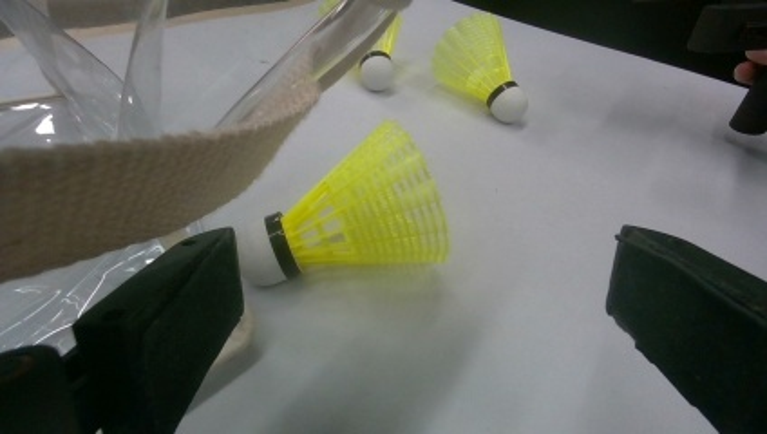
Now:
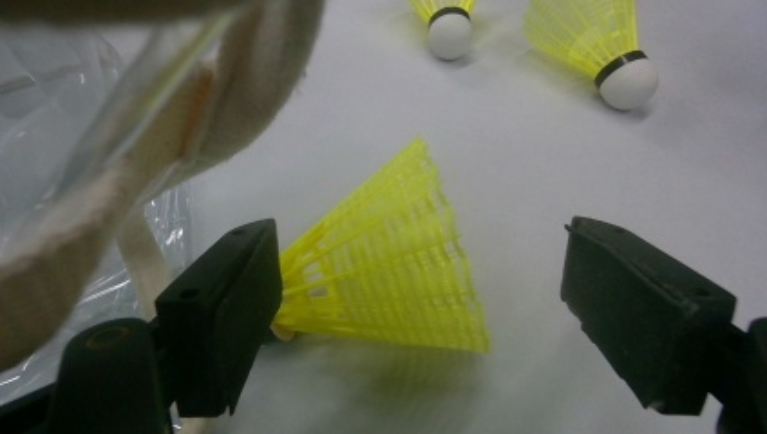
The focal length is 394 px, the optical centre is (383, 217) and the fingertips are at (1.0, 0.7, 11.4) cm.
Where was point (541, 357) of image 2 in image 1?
[483, 271]
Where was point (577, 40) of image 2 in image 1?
[471, 75]
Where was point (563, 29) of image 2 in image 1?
[461, 67]
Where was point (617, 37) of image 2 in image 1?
[497, 72]
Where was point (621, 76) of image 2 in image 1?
[503, 98]
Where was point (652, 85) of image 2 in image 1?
[524, 104]
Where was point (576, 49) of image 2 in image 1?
[471, 81]
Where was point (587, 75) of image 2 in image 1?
[480, 100]
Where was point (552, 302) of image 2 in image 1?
[485, 239]
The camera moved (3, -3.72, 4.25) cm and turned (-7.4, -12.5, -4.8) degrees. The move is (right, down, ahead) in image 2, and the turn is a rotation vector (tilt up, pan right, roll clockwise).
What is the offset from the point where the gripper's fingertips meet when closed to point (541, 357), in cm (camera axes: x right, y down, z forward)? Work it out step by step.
In image 1: (483, 271)
Lens distortion: small
Without the rotation = (483, 271) rotated by (7.4, 12.5, 4.8) degrees = (577, 235)
Disparity in y = 235 - 357 = -122 px
Pixels from centre = 235 - 217 = 18 px
Depth = (focal length * move down - pixels from centre * move ahead) / disparity = (394 * (-3.72) - 18 * 4.25) / (-122) = (-1465.68 - 76.5) / (-122) = -1542.18 / (-122) = 12.6 cm
Right of the camera = (x - centre x) * depth / focal length = (541 - 383) * 12.6 / 394 = 5.1 cm
Down from the camera = (y - centre y) * depth / focal length = (357 - 217) * 12.6 / 394 = 4.5 cm
Offset = (right, down, depth) - fingertips = (5.1, 4.5, 12.6) - (1.0, 0.7, 11.4) = (4.1, 3.8, 1.2) cm
Between the fingers? no
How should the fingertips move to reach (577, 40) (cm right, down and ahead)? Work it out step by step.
In image 1: (471, 75)
Lens distortion: small
Without the rotation = (471, 75) rotated by (7.4, 12.5, 4.8) degrees = (592, 12)
Disparity in y = 12 - 40 = -28 px
Pixels from centre = 12 - 217 = -205 px
Depth = (focal length * move down - pixels from centre * move ahead) / disparity = (394 * (-3.72) - (-205) * 4.25) / (-28) = (-1465.68 - (-871.25)) / (-28) = -594.43 / (-28) = 21.2 cm
Right of the camera: about 10.6 cm
Down from the camera: about -9.6 cm
Offset = (right, down, depth) - fingertips = (10.6, -9.6, 21.2) - (1.0, 0.7, 11.4) = (9.6, -10.3, 9.8) cm
Between the fingers? no
